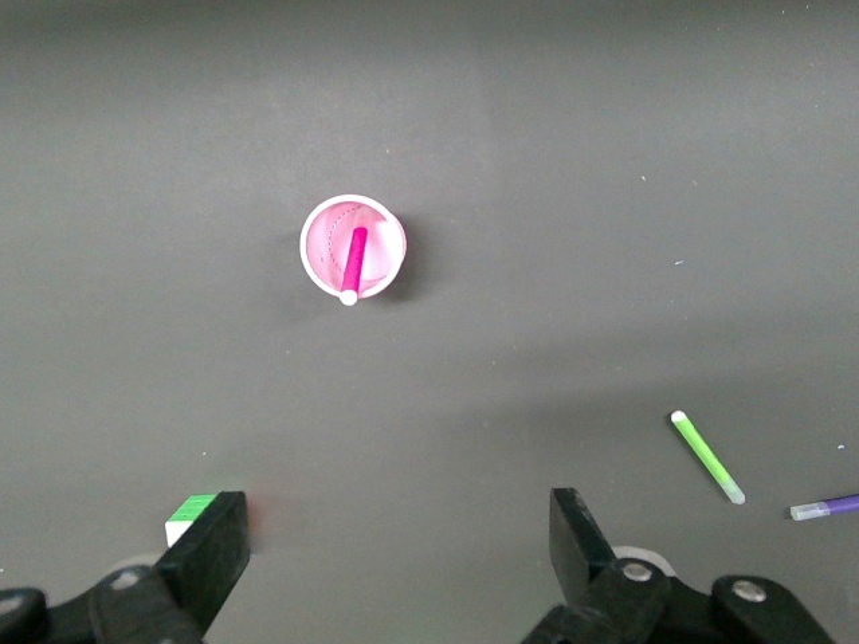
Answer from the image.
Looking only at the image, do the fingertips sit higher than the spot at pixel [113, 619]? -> yep
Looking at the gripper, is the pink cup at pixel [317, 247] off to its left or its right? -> left
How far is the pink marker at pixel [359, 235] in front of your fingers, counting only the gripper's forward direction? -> around 34.5 centimetres
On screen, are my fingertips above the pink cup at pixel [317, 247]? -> nope
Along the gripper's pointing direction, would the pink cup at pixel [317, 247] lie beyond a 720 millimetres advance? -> nope
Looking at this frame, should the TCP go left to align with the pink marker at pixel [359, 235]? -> yep
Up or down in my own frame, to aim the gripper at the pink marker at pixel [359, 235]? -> up
